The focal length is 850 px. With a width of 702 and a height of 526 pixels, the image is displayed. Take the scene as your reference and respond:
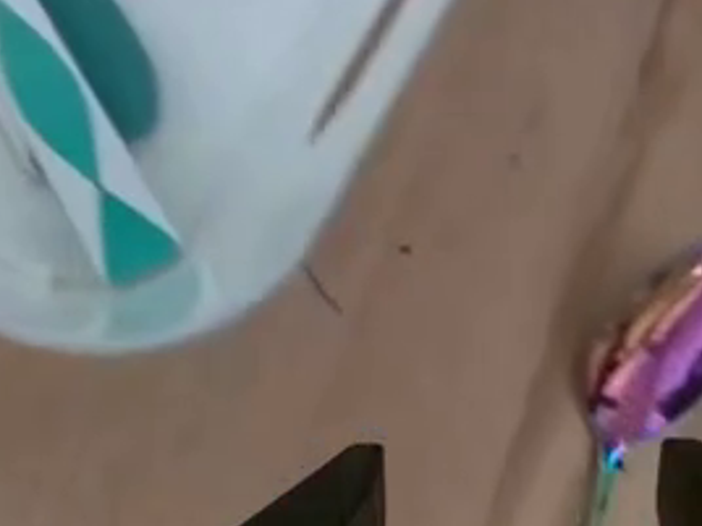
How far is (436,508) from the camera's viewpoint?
184 mm

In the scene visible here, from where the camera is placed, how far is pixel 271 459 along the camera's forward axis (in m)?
0.174

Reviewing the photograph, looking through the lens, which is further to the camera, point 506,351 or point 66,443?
point 506,351

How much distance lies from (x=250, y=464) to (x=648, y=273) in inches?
4.20

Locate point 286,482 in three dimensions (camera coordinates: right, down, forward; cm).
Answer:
(-1.3, 4.5, 17.5)

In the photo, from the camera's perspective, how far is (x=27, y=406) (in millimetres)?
161

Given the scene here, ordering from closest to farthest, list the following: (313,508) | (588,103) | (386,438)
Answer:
(313,508), (386,438), (588,103)

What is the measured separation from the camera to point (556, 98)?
200 millimetres

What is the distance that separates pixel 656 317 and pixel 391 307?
61mm

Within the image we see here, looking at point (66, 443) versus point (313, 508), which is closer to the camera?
point (313, 508)

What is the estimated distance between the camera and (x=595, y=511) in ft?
0.645

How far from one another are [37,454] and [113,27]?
0.262ft

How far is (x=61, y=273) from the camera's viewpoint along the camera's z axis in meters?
0.161

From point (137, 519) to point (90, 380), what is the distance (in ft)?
0.093

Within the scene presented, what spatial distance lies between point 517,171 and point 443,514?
8.0 cm

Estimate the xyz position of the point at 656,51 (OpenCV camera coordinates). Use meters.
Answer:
(0.077, -0.053, 0.210)

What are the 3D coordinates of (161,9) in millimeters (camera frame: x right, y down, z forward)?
(-35, -48, 168)

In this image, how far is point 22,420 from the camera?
0.528 feet

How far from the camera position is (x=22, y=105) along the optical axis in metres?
0.148

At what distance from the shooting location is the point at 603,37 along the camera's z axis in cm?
20.5

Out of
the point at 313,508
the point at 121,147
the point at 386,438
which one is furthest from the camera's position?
the point at 386,438

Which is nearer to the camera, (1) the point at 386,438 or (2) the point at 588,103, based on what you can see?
(1) the point at 386,438

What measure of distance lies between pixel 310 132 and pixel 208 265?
3.5 centimetres
